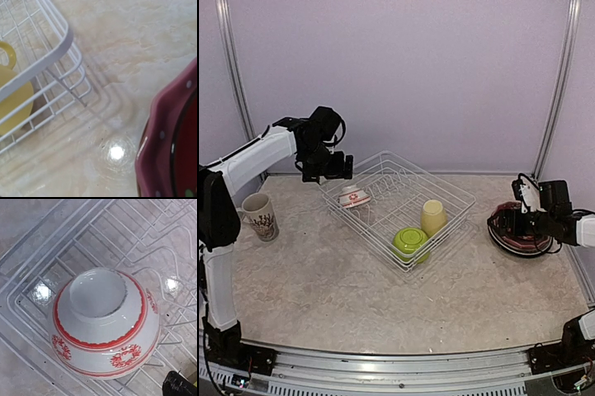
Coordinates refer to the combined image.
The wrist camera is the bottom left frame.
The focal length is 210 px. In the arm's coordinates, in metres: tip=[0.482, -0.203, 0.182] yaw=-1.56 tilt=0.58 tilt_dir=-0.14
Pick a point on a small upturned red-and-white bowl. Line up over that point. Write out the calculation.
Small upturned red-and-white bowl: at (104, 321)
Where the gripper would land: (61, 353)
Error right in the picture ≈ 0.032 m
Error up in the picture ≈ 0.029 m
Picture right, in the arm's axes = (cos(yaw), sin(yaw)) = (cos(-1.56), sin(-1.56)) = (0.011, -1.000)
Picture up, in the arm's axes = (-sin(yaw), cos(yaw)) = (1.000, 0.011)
Move = error right · picture right + error up · picture up = 0.032 · (0.011, -1.000) + 0.029 · (1.000, 0.011) = (0.029, -0.032) m
Target = tip + move = (0.482, -0.203) + (0.029, -0.032) = (0.511, -0.235) m
Distance to move = √(0.029² + (-0.032)²) = 0.043 m
Lined up before moving (within 0.02 m)? 0.043 ≥ 0.02, so no
